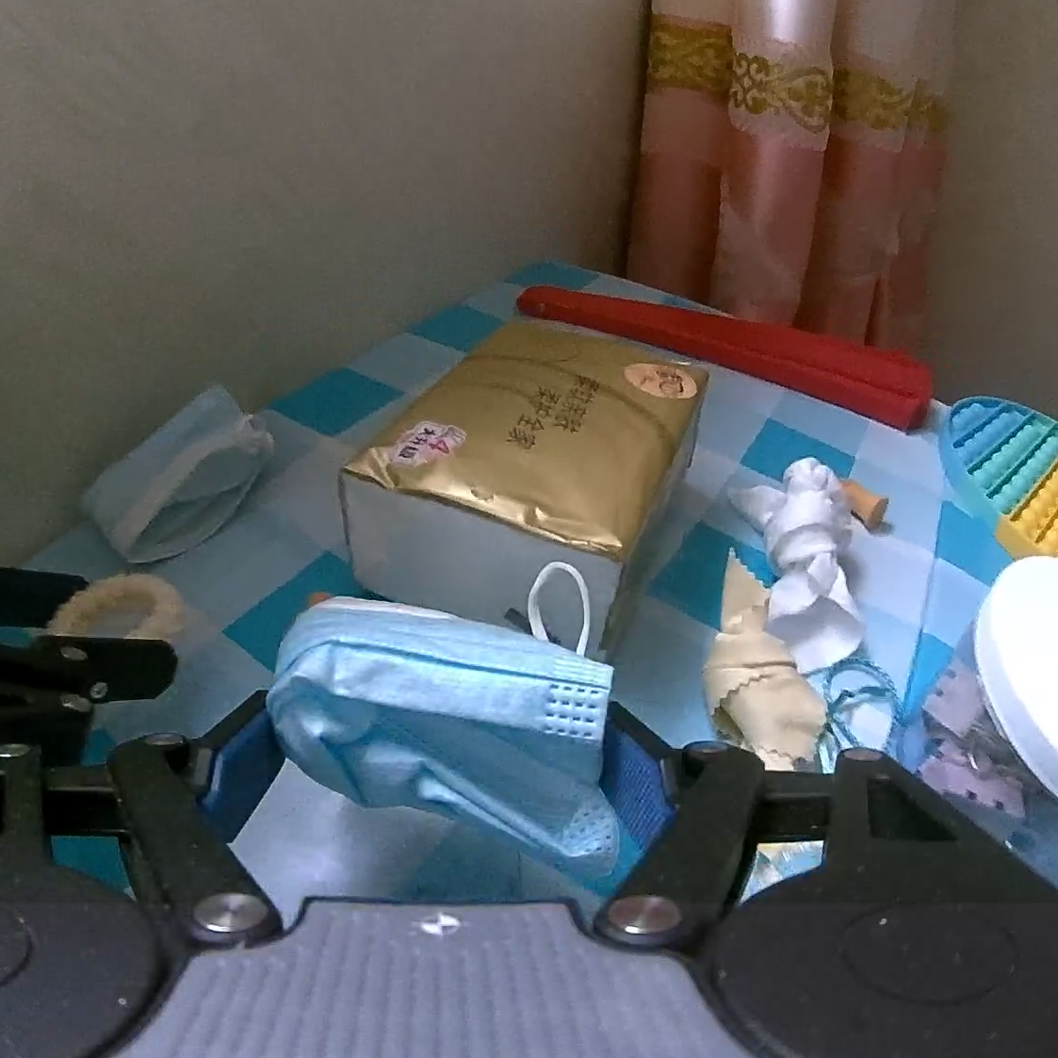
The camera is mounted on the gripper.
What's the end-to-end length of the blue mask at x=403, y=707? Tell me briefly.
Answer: Around 2.6 inches long.
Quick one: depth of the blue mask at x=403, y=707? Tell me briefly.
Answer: Depth: 5.0 inches.
